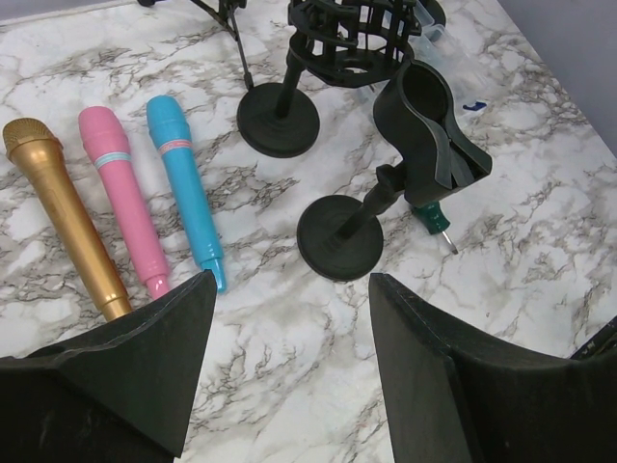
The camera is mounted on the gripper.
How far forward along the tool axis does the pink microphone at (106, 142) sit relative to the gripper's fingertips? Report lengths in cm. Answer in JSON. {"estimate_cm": 24.8}
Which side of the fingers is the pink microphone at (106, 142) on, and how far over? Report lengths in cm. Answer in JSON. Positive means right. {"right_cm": -20.9}
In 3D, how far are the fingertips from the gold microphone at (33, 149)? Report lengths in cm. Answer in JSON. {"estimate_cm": 37.0}
